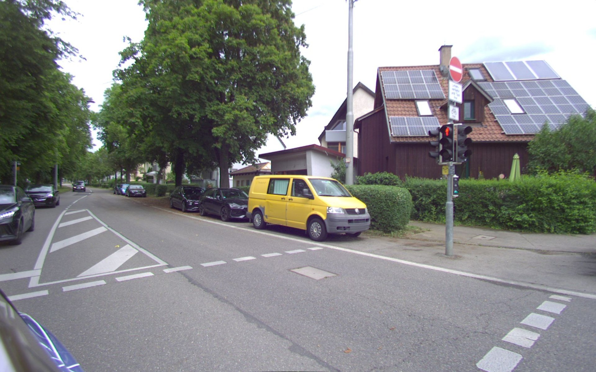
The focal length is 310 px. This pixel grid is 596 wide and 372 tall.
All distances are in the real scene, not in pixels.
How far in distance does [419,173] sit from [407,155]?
3.44ft

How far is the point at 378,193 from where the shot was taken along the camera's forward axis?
35.1 feet

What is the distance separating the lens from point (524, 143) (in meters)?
14.9

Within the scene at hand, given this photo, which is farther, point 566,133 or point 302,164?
point 302,164

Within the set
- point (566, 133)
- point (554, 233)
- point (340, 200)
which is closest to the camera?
point (340, 200)

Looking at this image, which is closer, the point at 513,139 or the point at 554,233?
the point at 554,233

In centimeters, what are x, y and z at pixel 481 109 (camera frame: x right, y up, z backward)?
(949, 371, -1563)

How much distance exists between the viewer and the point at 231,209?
514 inches

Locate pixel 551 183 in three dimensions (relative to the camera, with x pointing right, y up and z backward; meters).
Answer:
(9.05, 0.04, -10.85)

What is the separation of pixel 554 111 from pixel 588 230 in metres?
7.63

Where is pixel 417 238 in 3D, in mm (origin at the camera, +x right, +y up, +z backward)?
(3991, -1667, -9962)

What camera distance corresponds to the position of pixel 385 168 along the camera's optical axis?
63.0ft

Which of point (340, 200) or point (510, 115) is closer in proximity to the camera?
point (340, 200)

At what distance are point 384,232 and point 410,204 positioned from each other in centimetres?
129

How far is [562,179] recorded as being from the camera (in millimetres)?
10763

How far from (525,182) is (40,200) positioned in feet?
81.3

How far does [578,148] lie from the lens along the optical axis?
11839 millimetres

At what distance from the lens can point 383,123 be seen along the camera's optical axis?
1956cm

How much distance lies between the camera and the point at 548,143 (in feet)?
42.5

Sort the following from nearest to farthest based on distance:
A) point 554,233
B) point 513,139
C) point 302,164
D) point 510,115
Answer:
point 554,233, point 513,139, point 510,115, point 302,164

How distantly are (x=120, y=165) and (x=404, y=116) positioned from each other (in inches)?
2245

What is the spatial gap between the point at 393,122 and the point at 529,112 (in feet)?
22.5

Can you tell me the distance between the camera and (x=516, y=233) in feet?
34.5
